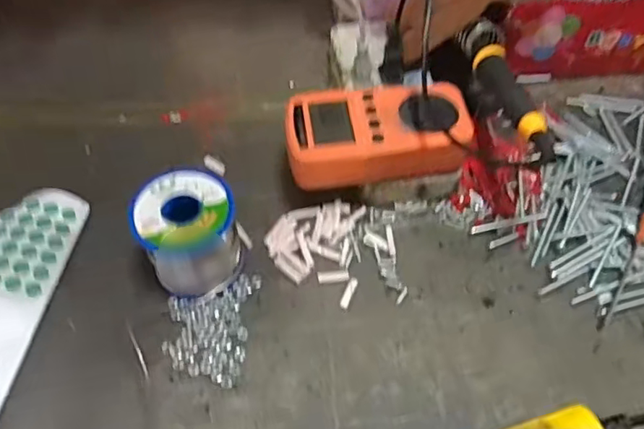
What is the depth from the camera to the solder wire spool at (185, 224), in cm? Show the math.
Opposite edges: (185, 168), (185, 297)
Physical size across the line of sight ≈ 8.7 cm
Apparent size = 297 − 168 = 129 px
Focal length ≈ 570 px
Distance = focal length × physical size ÷ apparent size = 570 × 8.7 ÷ 129 = 38.4 cm
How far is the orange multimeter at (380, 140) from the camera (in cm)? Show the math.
Opposite edges: (285, 146), (474, 126)
Physical size across the line of sight ≈ 13.7 cm
Apparent size = √((474 − 285)² + (146 − 126)²) = 190 px
Distance = focal length × physical size ÷ apparent size = 570 × 13.7 ÷ 190 = 41.1 cm
